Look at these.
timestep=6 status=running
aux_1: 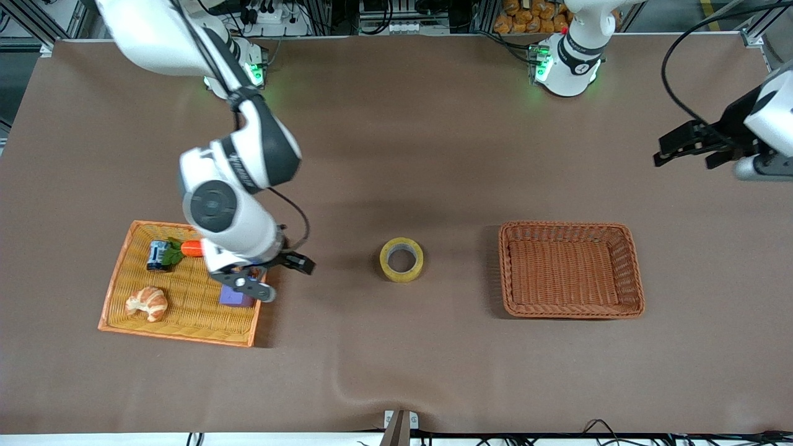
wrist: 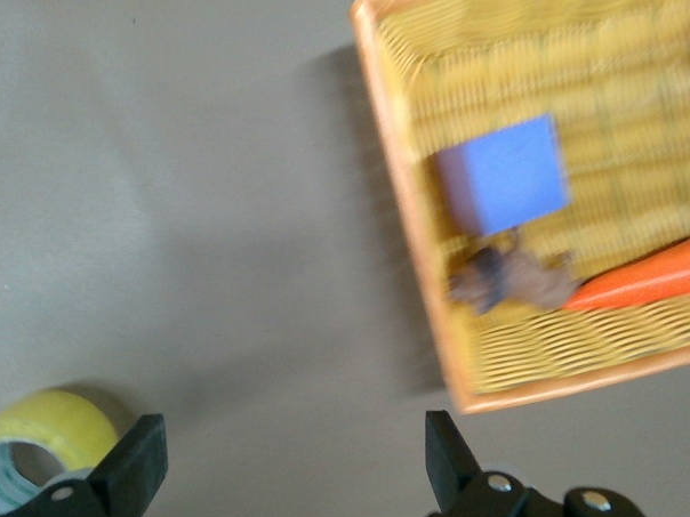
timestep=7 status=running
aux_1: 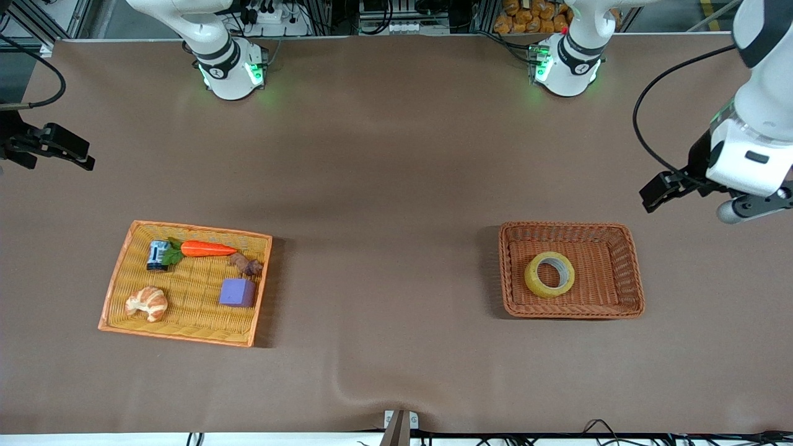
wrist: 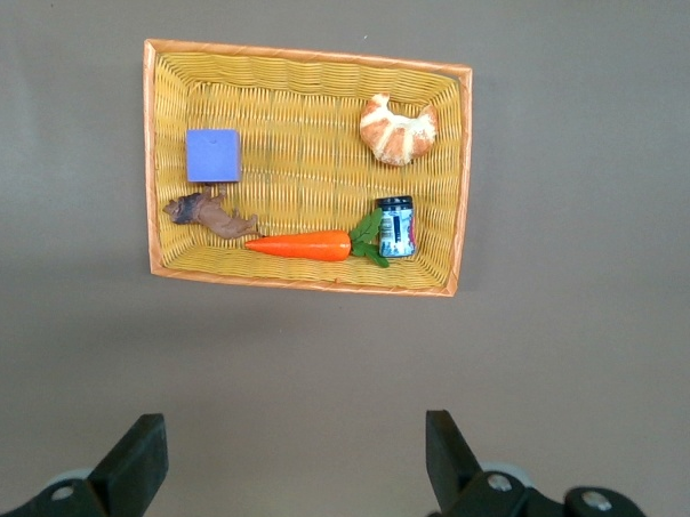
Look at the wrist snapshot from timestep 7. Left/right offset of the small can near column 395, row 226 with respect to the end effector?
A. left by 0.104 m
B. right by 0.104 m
B

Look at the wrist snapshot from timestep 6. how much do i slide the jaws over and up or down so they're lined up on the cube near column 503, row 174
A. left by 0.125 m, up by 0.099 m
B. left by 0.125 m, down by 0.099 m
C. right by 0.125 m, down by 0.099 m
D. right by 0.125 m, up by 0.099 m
D

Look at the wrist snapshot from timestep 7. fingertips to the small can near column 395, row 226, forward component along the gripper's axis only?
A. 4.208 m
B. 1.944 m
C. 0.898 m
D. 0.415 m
D

